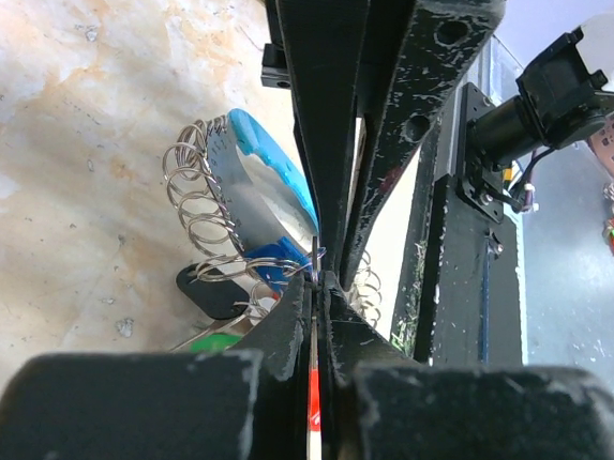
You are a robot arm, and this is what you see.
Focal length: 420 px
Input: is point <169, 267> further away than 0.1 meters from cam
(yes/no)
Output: yes
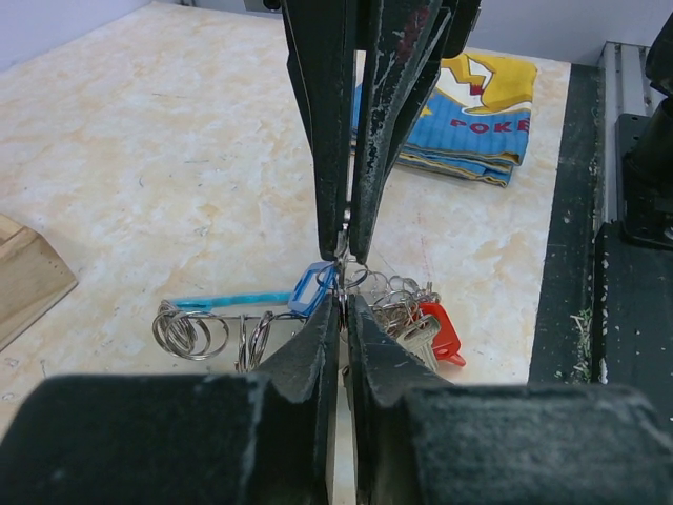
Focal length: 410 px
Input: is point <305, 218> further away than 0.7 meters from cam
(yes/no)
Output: no
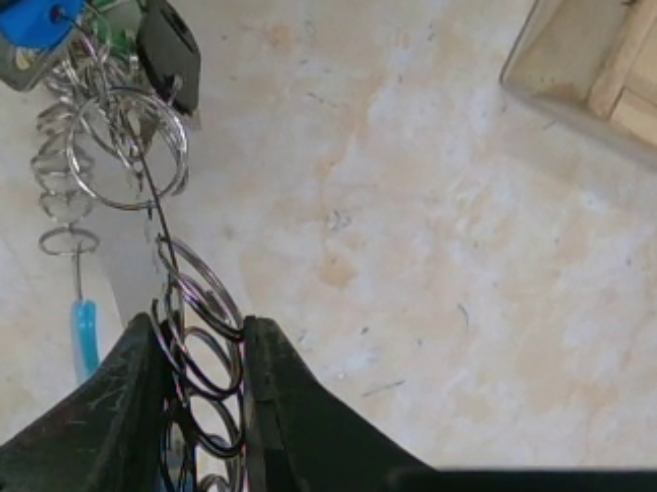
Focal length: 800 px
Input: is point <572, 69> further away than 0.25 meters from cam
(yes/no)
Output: yes
